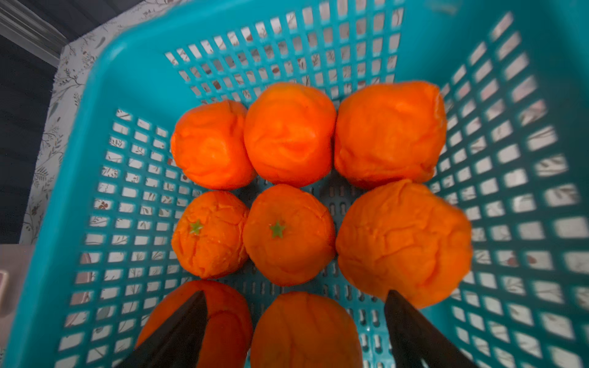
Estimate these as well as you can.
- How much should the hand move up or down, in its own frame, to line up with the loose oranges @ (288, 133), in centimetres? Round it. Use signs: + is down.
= -6
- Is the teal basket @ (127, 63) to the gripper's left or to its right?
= left
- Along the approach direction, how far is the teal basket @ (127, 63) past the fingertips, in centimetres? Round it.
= 10
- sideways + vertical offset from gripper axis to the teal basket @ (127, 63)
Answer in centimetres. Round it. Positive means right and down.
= -11, -9
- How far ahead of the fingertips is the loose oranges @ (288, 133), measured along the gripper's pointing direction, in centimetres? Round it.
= 7
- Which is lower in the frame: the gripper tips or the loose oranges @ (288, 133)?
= the gripper tips
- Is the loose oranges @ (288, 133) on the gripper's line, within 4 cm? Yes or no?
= no
